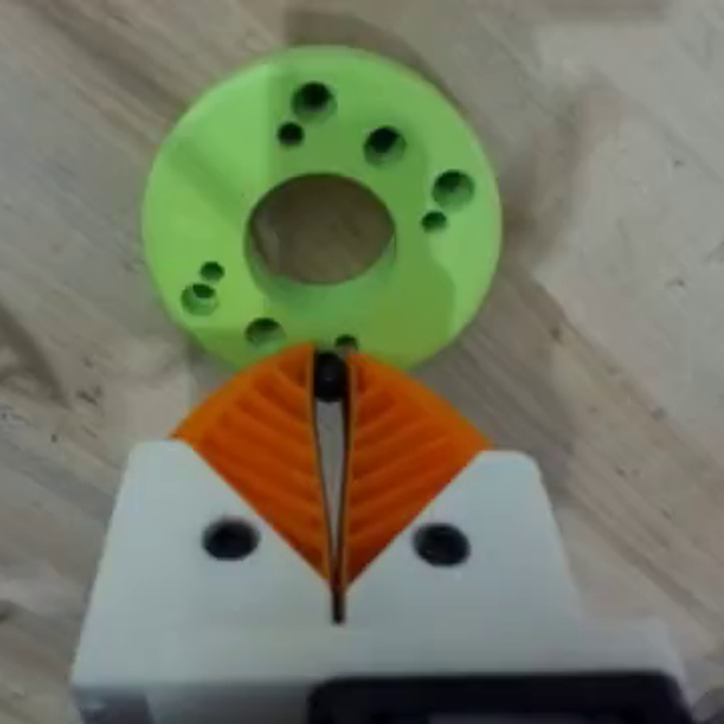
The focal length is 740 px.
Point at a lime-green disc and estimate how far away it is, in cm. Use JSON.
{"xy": [326, 111], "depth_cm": 16.6}
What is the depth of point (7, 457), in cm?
23.8
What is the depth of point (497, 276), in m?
0.204
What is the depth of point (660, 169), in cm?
18.9
